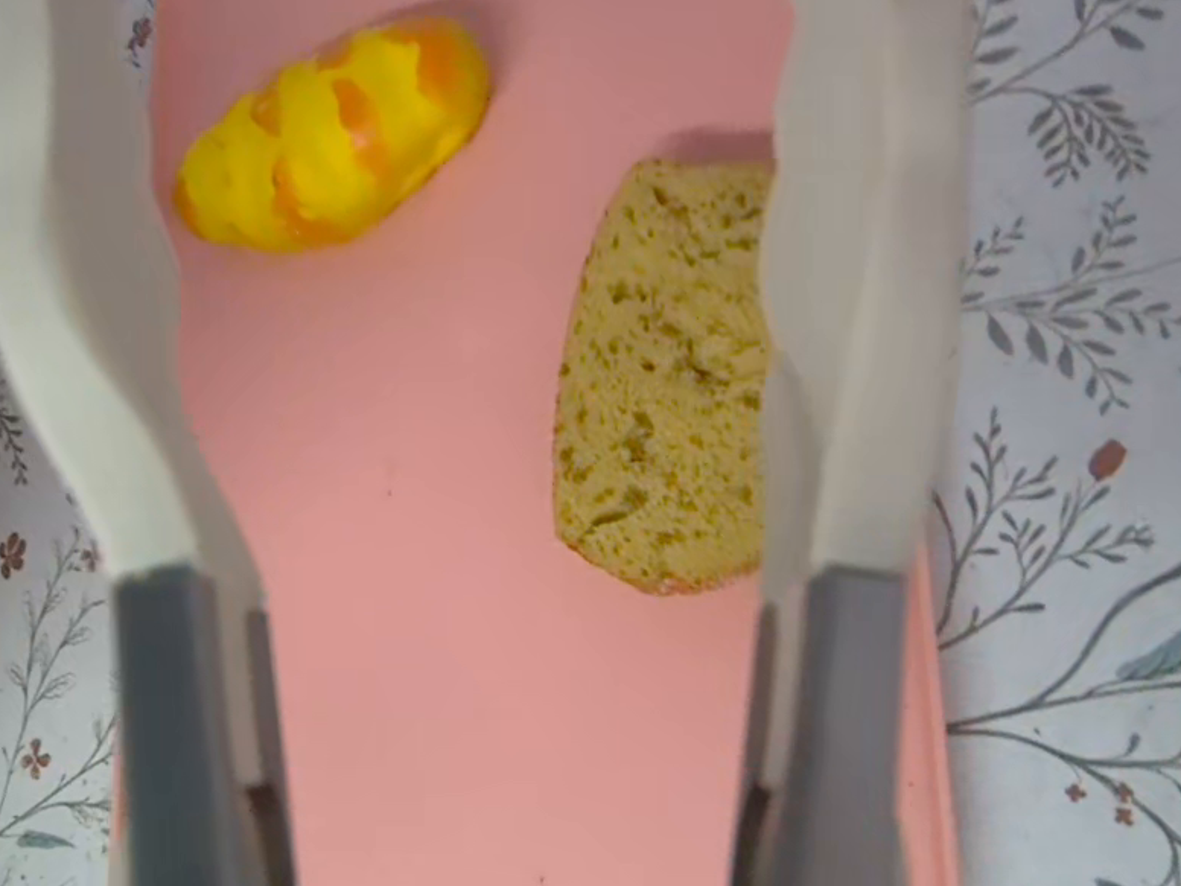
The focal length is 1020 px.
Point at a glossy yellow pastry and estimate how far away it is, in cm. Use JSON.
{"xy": [355, 125], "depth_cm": 32.6}
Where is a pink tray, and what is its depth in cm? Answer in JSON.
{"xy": [507, 702], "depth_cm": 30.8}
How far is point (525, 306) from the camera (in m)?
0.328
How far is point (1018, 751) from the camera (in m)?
0.252
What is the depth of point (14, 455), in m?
0.424
